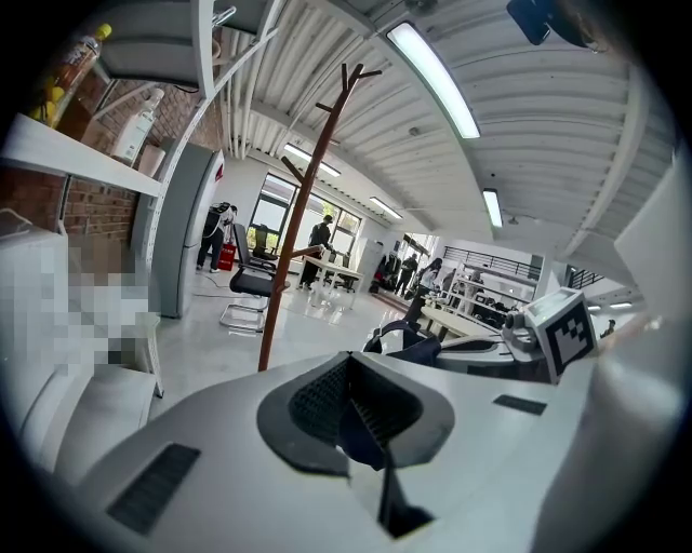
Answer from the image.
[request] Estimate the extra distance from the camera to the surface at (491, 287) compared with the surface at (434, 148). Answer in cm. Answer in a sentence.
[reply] The distance from the camera to the surface at (491, 287) minus the distance to the surface at (434, 148) comes out to 134 centimeters.
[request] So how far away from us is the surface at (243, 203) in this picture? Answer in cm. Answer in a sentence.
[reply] In camera coordinates, the surface at (243, 203) has a depth of 350 centimeters.
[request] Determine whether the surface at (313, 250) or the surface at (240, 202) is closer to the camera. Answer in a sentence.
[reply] Of the two, the surface at (313, 250) and the surface at (240, 202), the one nearest the camera is the surface at (313, 250).
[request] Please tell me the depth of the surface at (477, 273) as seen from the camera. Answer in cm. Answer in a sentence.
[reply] The surface at (477, 273) lies at roughly 355 centimeters from the camera.
